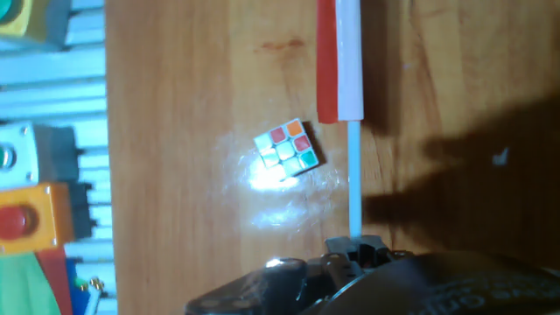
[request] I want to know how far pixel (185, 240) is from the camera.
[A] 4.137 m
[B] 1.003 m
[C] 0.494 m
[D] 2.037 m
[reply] [C]
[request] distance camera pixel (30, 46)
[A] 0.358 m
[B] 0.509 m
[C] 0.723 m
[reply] [B]
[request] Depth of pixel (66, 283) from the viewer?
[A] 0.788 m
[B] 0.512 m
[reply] [B]
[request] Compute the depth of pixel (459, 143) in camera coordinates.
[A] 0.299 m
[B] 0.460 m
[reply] [B]
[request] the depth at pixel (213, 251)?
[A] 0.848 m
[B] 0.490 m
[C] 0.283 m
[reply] [B]
